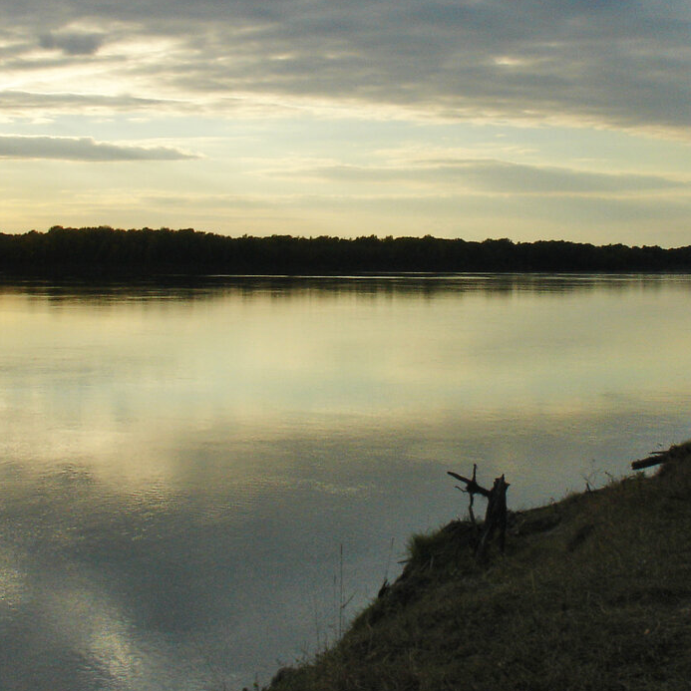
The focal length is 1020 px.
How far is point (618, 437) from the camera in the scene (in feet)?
58.8

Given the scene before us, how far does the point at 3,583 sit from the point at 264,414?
10.2 meters

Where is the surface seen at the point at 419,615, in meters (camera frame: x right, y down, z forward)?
(0.54, 1.95, 7.61)

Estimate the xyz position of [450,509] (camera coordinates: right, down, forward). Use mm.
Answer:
(1360, 2099, 13372)

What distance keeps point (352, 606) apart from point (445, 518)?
3.17 m

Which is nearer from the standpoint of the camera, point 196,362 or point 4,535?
point 4,535

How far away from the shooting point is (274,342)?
115ft

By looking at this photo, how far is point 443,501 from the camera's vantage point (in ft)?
45.2

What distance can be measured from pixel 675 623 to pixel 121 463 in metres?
11.6

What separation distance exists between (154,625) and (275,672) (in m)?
1.69

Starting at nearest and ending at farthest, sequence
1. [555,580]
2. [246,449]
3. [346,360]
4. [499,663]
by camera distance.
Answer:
[499,663]
[555,580]
[246,449]
[346,360]

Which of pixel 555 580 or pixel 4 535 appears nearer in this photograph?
pixel 555 580

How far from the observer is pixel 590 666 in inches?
229

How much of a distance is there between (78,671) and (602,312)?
4519 centimetres

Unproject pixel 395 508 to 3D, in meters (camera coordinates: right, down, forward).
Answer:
(0.66, 2.10, 13.48)

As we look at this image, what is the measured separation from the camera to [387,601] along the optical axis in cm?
901

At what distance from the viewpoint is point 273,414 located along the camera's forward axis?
20.9 meters

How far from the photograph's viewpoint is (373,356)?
30980 mm

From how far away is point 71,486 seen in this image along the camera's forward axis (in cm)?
1509

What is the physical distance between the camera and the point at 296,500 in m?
13.9

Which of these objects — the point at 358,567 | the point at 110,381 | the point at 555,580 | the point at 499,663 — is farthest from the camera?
the point at 110,381

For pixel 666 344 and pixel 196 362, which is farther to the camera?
pixel 666 344

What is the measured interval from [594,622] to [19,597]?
6.30 m
